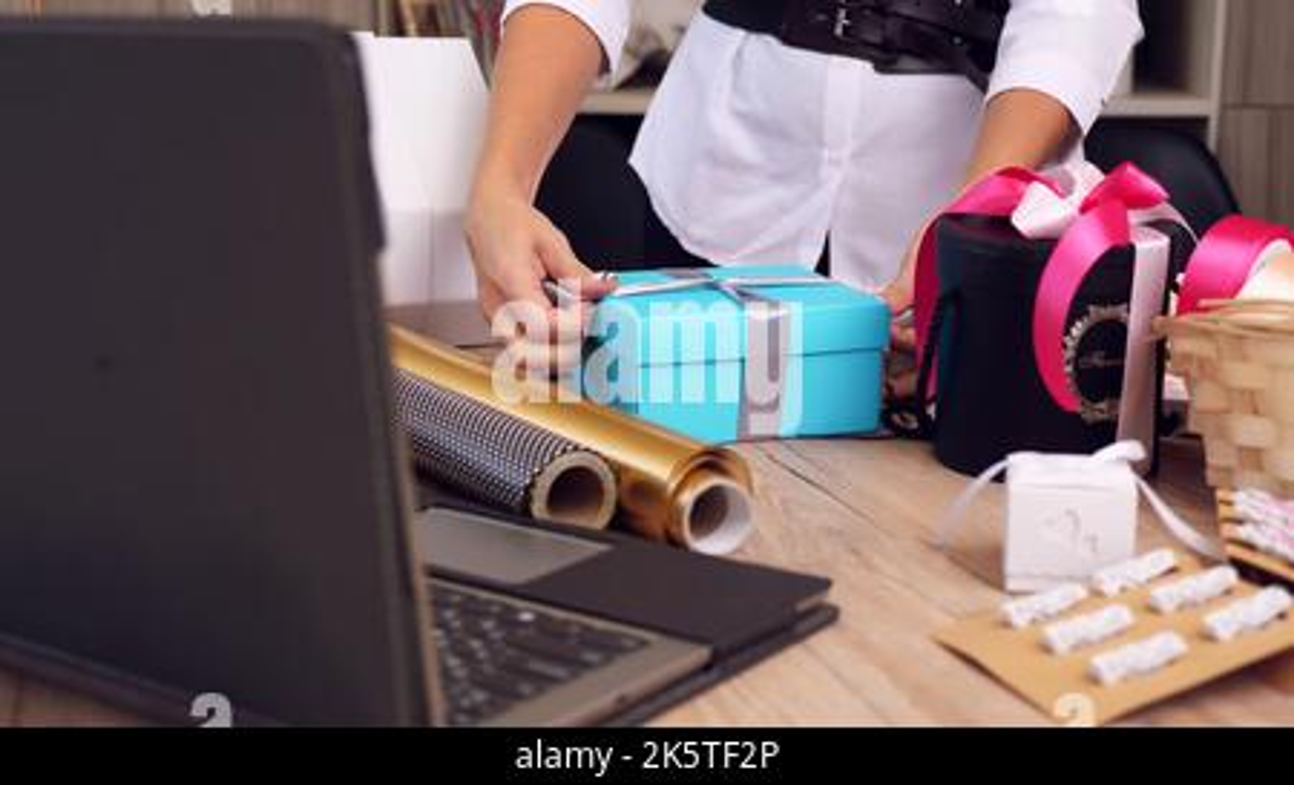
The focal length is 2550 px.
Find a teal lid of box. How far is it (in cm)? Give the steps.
Location: (728, 317)
Opposite edges: (593, 317), (887, 311)
Apparent span = sqrt((887 - 593)^2 + (317 - 311)^2) = 294 px
True span: about 20.2 cm
Depth = focal length * true span / apparent span = 2550 * 20.2 / 294 = 175.2 cm
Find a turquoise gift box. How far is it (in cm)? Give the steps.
Location: (740, 355)
Opposite edges: (588, 343), (881, 360)
Apparent span = sqrt((881 - 588)^2 + (360 - 343)^2) = 293 px
True span: about 20.3 cm
Depth = focal length * true span / apparent span = 2550 * 20.3 / 293 = 176.7 cm
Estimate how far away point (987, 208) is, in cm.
172.1
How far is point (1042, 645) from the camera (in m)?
1.363
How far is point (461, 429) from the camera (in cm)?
160.7
